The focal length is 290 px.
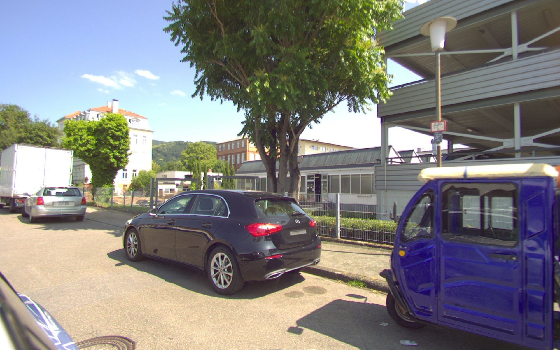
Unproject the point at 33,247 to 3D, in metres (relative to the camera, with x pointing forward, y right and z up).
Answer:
(7.64, -6.37, -1.88)

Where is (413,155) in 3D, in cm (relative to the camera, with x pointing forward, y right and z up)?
(3186, 1507, 201)

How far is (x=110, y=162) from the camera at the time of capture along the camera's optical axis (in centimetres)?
1766

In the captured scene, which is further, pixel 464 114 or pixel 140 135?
pixel 140 135

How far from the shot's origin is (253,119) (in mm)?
10155

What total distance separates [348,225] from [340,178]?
941 inches

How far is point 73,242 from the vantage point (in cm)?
843

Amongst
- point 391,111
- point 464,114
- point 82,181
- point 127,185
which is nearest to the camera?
point 464,114

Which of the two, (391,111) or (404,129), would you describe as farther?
(404,129)

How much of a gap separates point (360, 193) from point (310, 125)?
815 inches

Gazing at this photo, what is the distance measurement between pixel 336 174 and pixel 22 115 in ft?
164

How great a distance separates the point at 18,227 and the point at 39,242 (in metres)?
4.68

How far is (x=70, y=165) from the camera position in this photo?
50.8 ft

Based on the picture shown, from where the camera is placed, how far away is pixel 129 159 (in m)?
19.3

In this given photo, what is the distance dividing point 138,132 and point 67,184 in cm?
5293

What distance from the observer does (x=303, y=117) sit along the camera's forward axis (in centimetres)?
996

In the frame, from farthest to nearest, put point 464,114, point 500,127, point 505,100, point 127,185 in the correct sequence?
point 127,185, point 500,127, point 464,114, point 505,100

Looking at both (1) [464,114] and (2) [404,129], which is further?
(2) [404,129]

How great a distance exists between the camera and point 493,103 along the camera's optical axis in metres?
9.90

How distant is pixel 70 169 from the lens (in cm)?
1551

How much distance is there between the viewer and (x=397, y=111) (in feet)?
40.6

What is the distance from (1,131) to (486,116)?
59.0 m

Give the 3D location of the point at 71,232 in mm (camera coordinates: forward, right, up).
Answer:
(10736, -7550, -2080)
